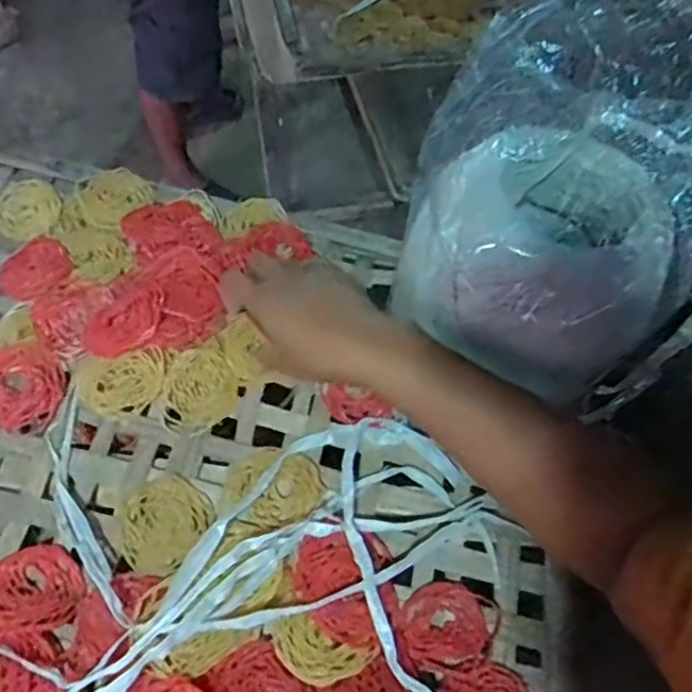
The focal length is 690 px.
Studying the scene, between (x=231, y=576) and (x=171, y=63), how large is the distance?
1.331m

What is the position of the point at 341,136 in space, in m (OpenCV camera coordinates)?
(-0.015, -0.566, 1.870)

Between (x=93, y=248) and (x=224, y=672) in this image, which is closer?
(x=224, y=672)

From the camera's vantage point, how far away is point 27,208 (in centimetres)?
63.2

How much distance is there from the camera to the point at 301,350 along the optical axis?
48.2 cm

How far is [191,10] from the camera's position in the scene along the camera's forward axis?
55.91 inches

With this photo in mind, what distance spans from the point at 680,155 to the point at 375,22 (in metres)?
0.746

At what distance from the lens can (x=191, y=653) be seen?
1.450ft

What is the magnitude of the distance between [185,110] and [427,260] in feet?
4.215

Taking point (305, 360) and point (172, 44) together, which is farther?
point (172, 44)

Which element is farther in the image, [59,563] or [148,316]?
[148,316]

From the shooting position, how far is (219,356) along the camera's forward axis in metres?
0.564

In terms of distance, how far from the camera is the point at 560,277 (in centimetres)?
41.2

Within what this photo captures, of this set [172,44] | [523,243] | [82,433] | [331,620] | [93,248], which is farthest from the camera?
[172,44]

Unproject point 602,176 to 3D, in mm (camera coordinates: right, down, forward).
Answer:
(170, -113, 466)

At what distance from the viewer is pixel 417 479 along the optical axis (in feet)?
1.754

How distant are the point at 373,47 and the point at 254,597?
2.693ft

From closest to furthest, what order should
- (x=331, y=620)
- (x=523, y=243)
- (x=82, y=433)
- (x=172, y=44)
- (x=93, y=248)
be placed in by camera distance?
1. (x=523, y=243)
2. (x=331, y=620)
3. (x=82, y=433)
4. (x=93, y=248)
5. (x=172, y=44)

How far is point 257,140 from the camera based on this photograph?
158.4 cm

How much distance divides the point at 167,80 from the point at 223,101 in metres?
0.129

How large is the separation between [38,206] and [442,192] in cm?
39.7

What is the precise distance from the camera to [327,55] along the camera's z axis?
3.301ft

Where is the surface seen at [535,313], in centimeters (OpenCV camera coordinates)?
(11.8, -2.0, 43.5)
